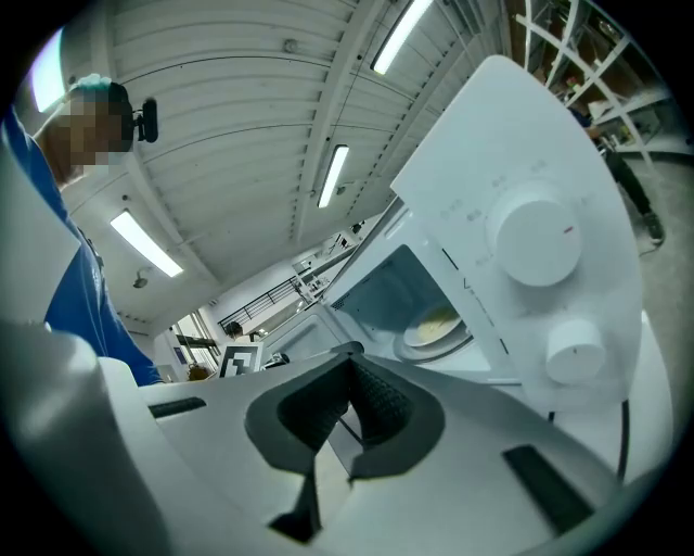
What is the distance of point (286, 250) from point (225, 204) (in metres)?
1.829

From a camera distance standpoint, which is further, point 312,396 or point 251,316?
point 251,316

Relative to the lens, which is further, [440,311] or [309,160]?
[309,160]

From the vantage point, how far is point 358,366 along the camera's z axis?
0.088 meters

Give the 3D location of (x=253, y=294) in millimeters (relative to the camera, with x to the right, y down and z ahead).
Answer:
(-2704, 594, 4323)

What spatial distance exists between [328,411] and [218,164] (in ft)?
7.049

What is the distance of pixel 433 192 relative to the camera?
77mm

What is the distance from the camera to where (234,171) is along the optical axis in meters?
1.455

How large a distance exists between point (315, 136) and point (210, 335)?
6308 mm

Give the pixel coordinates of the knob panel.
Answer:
(537, 245)

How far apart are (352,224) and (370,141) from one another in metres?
2.192

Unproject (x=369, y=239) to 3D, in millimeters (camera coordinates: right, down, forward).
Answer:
(24, -38, 178)

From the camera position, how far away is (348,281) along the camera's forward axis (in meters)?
0.257

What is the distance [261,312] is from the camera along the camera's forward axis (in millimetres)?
4280

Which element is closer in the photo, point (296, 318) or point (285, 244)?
point (296, 318)

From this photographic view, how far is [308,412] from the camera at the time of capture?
0.065 m

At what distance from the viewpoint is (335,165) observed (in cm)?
199.4

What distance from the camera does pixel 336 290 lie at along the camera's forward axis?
308mm
